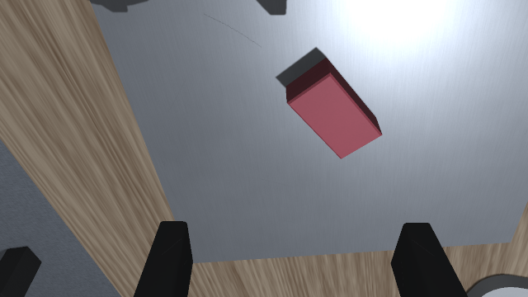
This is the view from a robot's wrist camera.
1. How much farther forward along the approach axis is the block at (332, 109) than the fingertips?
9.5 centimeters
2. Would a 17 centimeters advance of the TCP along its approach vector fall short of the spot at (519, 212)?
no
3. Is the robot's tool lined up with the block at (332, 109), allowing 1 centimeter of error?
no
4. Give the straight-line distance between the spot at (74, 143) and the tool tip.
17.6 centimeters
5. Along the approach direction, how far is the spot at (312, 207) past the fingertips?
11.5 centimeters
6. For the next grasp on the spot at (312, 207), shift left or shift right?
right
